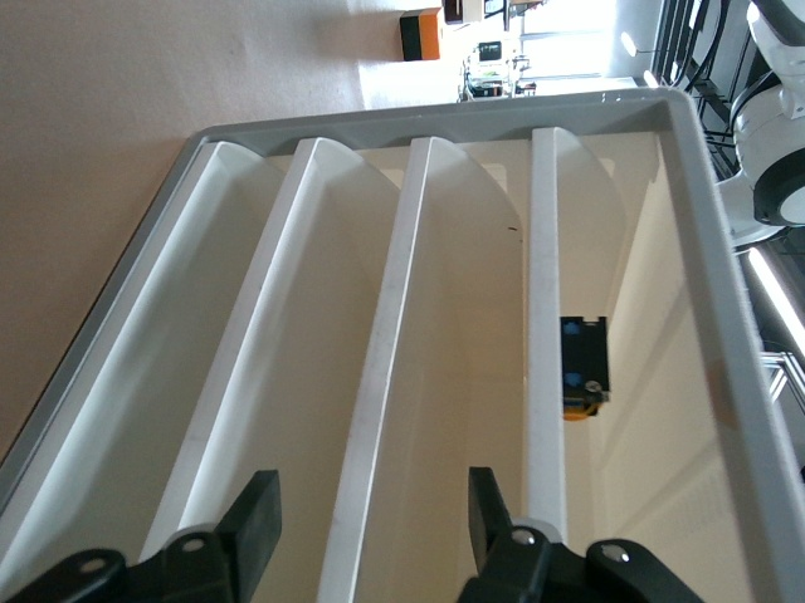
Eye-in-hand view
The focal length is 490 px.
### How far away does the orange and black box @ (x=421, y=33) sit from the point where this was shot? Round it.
about 0.79 m

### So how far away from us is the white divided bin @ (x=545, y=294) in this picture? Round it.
about 0.20 m

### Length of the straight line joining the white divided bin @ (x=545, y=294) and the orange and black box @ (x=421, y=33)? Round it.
about 0.74 m

